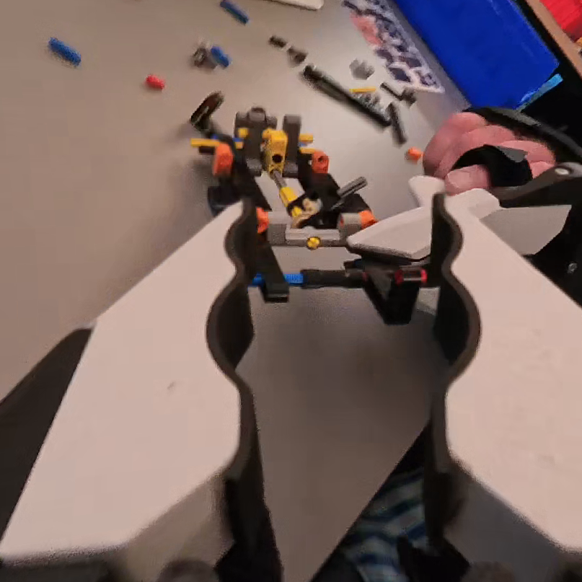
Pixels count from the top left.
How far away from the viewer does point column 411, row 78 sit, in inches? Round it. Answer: Approximately 26 in
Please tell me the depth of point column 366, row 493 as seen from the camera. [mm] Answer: Approximately 287 mm
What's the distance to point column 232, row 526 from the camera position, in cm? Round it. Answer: Approximately 8 cm
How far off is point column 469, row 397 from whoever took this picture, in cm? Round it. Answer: Approximately 8 cm
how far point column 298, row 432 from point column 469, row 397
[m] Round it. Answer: Approximately 0.21 m
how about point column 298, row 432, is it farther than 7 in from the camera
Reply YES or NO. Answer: YES
